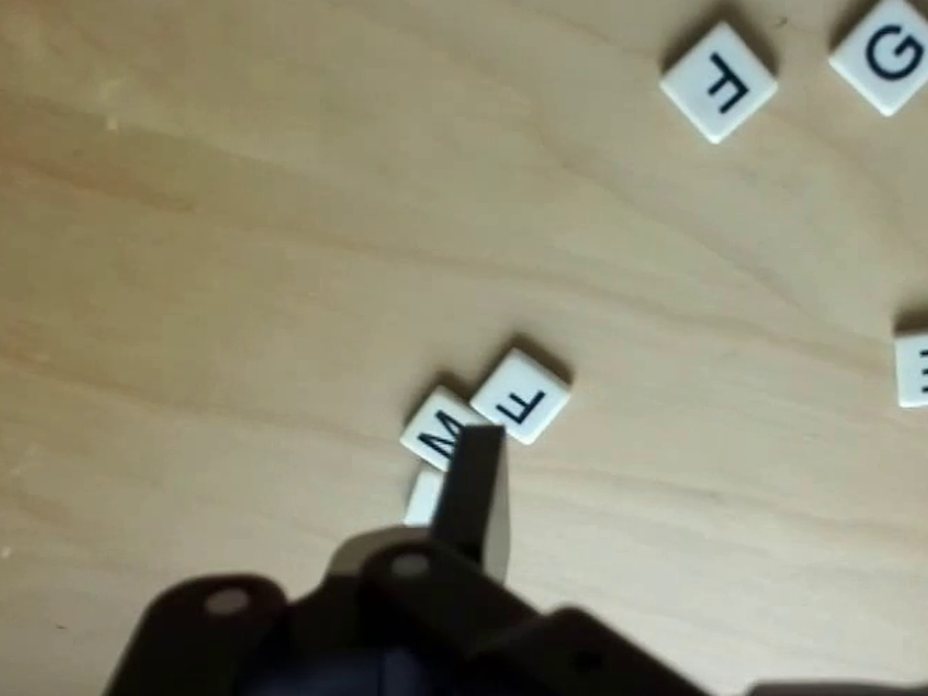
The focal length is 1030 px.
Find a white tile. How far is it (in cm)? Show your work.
Position in the image: (890, 55)
Edges: (859, 22), (923, 86)
Apparent size = √((923 − 859)² + (86 − 22)²) = 91 px
True size ≈ 1.9 cm
Distance from the camera = focal length × true size ÷ apparent size = 1030 × 1.9 ÷ 91 = 21.5 cm
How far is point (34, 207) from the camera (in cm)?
24.6
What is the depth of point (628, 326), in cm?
24.7
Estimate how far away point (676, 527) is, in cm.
26.9
